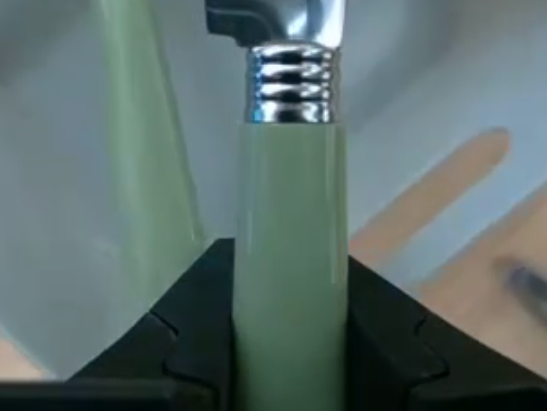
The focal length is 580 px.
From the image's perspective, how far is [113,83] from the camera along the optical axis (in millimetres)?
114

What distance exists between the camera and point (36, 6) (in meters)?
0.162

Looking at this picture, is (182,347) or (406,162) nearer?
(182,347)

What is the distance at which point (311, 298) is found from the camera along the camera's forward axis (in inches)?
2.90

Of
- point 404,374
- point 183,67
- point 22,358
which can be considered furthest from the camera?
point 22,358

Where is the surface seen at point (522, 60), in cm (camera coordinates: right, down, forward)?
(7.6, -4.5, 18.2)

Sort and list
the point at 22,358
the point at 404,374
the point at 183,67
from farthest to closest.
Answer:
the point at 22,358, the point at 183,67, the point at 404,374

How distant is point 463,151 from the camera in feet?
0.619

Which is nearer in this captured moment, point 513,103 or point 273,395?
point 273,395

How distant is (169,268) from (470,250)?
122 mm

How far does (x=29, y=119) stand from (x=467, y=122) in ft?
0.447

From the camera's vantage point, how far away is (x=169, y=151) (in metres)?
0.114

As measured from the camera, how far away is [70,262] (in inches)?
7.39

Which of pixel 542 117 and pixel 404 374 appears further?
pixel 542 117

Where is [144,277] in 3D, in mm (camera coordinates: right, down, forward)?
(-25, 14, 111)

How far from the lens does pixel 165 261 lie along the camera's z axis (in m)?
0.111

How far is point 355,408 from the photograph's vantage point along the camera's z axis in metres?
0.076

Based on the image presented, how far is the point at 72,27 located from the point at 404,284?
0.439ft

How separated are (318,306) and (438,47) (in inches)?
5.07

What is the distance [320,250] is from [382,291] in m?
0.015

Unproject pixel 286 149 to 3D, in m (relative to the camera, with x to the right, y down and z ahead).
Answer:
(0.001, -0.007, 0.073)

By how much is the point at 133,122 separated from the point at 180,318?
53 mm

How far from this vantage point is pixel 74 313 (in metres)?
0.193
